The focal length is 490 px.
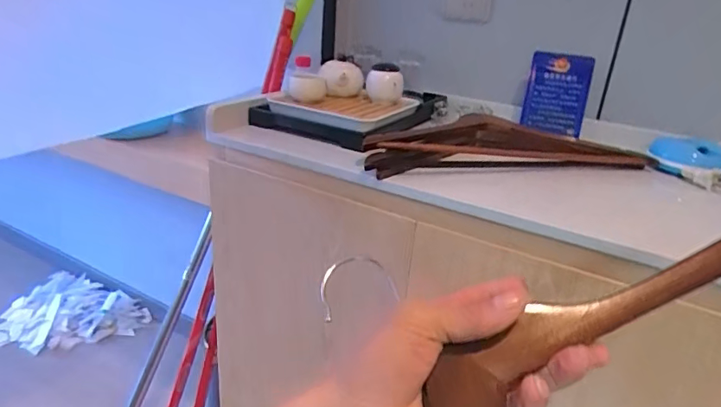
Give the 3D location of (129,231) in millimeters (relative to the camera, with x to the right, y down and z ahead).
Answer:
(-760, 92, 1620)

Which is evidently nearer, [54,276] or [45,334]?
[45,334]

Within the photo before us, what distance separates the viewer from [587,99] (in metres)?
0.838

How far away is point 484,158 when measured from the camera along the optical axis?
0.693m

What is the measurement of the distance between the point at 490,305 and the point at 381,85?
0.647 m

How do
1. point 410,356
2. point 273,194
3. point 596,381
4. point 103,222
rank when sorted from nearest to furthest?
point 410,356
point 596,381
point 273,194
point 103,222

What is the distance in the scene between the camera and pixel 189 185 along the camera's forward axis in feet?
3.299

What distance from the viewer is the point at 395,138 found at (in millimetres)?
679

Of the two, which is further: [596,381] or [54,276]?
[54,276]

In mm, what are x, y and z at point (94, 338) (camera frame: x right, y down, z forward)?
(-817, 413, 1515)

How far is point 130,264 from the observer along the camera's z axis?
1704 millimetres

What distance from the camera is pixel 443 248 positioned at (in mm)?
623

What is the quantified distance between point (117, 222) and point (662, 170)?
1518 millimetres

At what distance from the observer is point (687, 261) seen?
285 mm

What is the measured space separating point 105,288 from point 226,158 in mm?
1157

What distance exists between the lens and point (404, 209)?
63.2cm

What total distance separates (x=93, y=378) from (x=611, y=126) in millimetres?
1558

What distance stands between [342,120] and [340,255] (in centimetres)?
20.1

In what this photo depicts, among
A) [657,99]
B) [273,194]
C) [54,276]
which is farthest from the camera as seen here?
[54,276]

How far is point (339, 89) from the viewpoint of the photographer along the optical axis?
2.759 ft

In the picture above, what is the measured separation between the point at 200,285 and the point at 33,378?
2.930ft

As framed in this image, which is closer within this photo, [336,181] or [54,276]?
[336,181]

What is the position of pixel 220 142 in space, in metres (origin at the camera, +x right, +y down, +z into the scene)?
(-0.211, -0.092, 0.745)
